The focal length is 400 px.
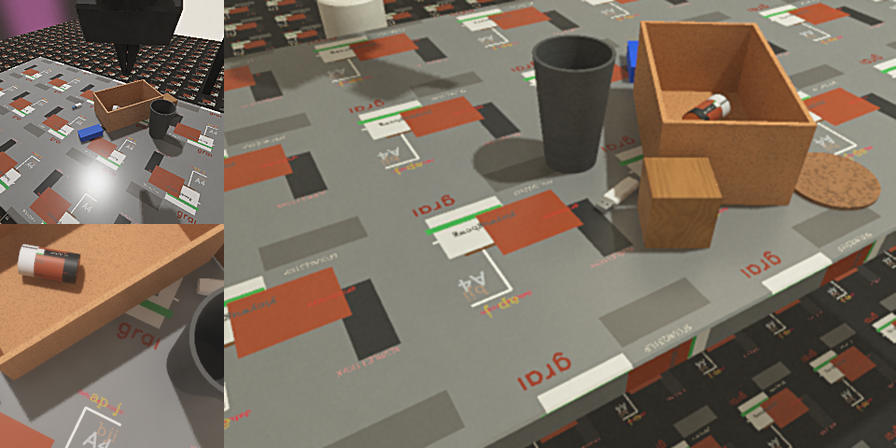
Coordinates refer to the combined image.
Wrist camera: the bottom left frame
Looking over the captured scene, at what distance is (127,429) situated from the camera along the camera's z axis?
0.34 m

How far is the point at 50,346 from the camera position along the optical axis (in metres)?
0.30

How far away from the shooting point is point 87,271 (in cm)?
35.9

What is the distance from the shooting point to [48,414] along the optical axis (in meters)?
0.33

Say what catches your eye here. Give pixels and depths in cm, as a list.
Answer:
- battery (49, 264): 33.1 cm
